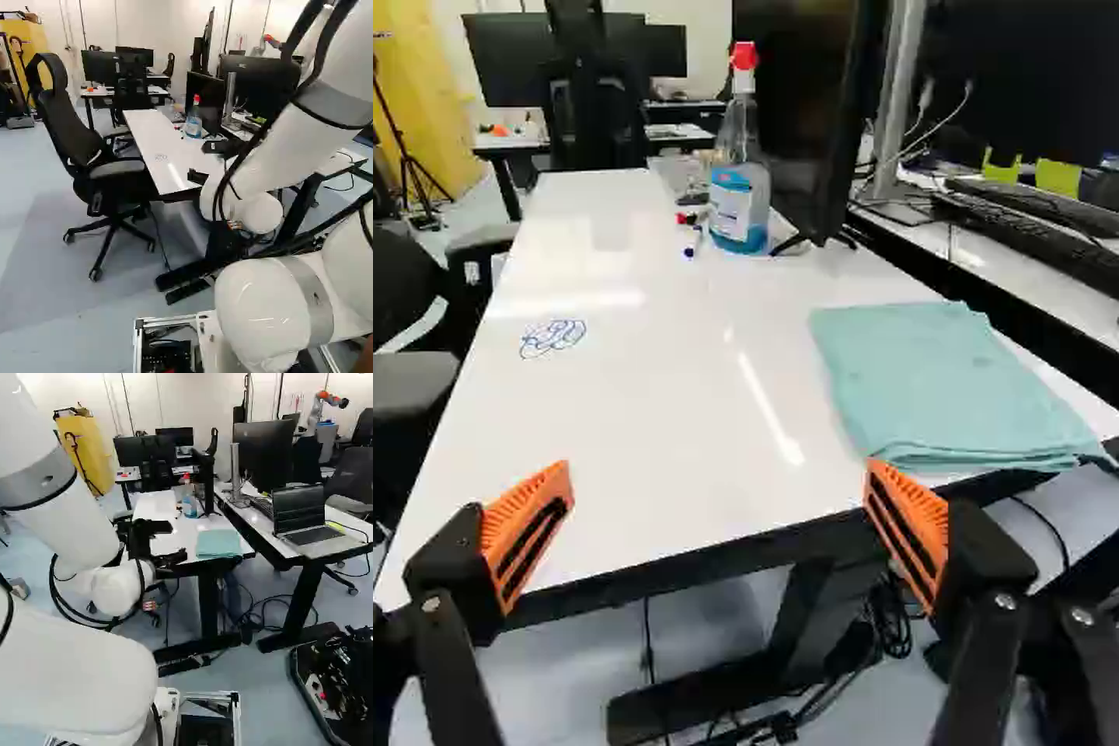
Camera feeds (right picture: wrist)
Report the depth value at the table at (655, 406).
approx. 33.2 cm
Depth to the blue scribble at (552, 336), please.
approx. 41.3 cm
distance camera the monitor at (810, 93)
approx. 51.7 cm
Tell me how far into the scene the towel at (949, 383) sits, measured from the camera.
approx. 36.4 cm
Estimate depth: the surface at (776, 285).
approx. 54.7 cm
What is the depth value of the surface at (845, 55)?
approx. 44.1 cm
